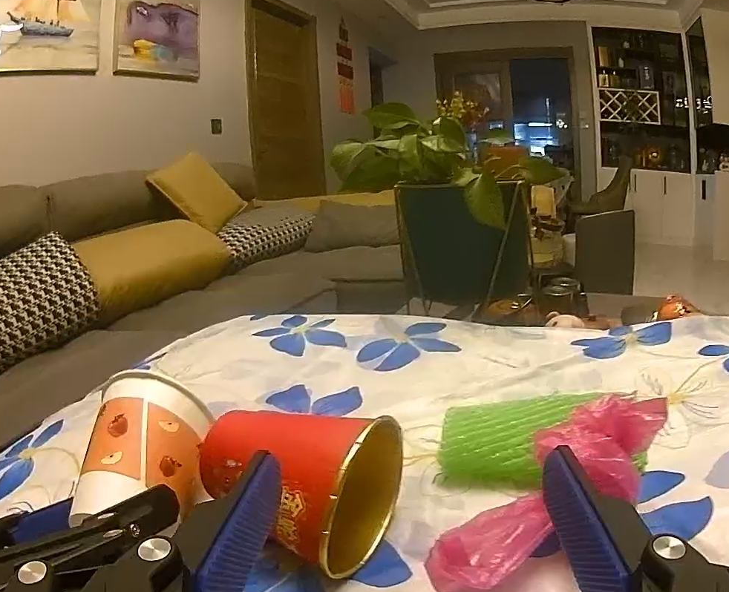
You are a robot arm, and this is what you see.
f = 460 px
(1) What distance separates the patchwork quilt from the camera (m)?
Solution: I don't see the patchwork quilt anywhere in the frame.
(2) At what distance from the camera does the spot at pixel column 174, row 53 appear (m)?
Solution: 2.075 m
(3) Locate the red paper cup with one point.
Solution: column 301, row 474
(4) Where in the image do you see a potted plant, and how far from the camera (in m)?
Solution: column 450, row 154, 0.499 m
